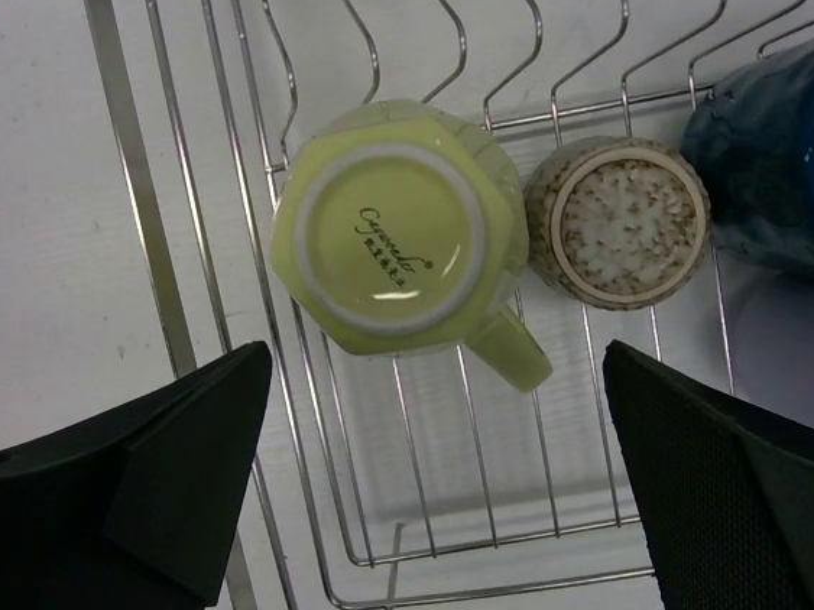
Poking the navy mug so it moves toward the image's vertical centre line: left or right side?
Right

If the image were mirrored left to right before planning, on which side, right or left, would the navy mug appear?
Left

